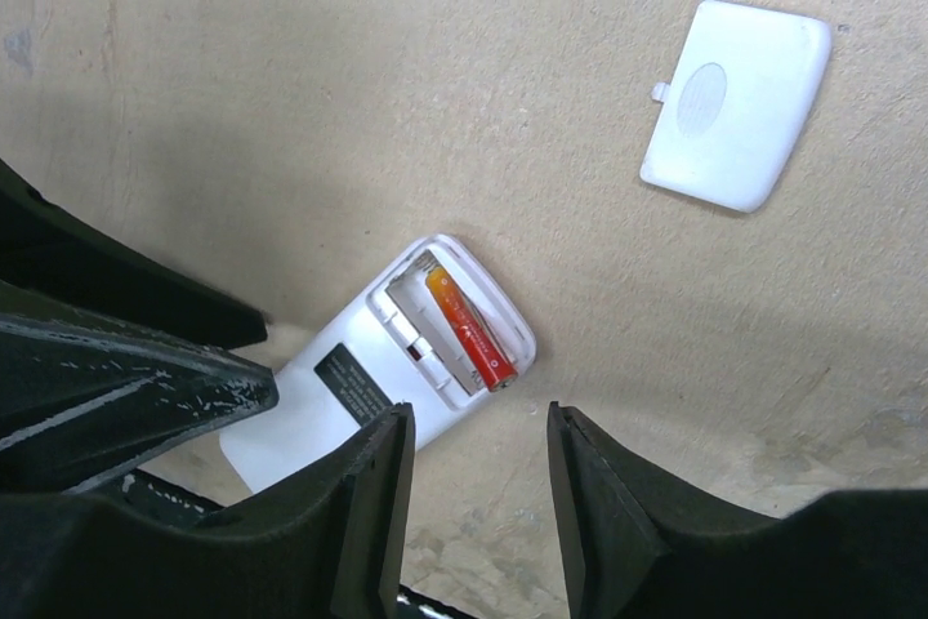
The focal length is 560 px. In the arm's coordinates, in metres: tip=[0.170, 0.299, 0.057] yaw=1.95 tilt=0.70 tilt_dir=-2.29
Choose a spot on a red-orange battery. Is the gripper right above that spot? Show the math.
Red-orange battery: at (491, 361)
Going straight down, the gripper lands at: (516, 382)
Offset right in the picture ≈ -0.007 m
Offset up in the picture ≈ 0.008 m
Picture right, in the arm's axes = (cos(yaw), sin(yaw)) = (cos(1.95), sin(1.95)) = (-0.370, 0.929)
Picture up, in the arm's axes = (-sin(yaw), cos(yaw)) = (-0.929, -0.370)
Move = offset right × picture right + offset up × picture up = -0.007 × (-0.370, 0.929) + 0.008 × (-0.929, -0.370) = (-0.005, -0.009) m
Target = tip + move = (0.170, 0.299) + (-0.005, -0.009) = (0.165, 0.290) m
Distance to move = √((-0.005)² + (-0.009)²) = 0.010 m
Lined up (within 0.02 m)? 0.010 < 0.02, so yes
